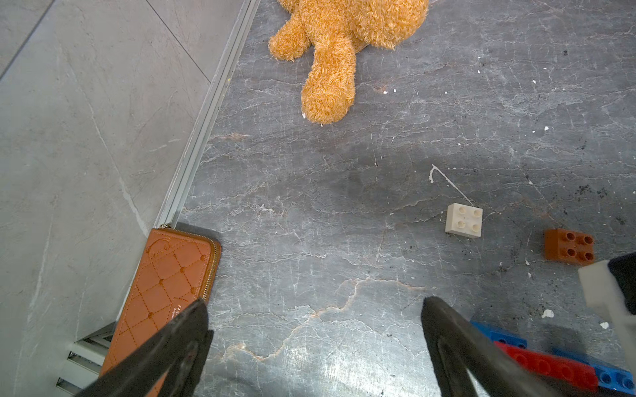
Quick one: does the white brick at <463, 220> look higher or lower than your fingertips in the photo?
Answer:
higher
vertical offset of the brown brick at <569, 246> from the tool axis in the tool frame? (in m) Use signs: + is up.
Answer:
-0.072
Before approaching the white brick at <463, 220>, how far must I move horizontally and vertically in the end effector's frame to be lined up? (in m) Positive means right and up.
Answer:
[0.172, -0.060]
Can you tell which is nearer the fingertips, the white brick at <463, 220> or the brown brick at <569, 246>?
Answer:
white brick
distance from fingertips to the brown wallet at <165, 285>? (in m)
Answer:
0.271
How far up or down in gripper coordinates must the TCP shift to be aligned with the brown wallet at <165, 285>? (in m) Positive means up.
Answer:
-0.137
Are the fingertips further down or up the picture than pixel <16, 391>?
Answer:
up
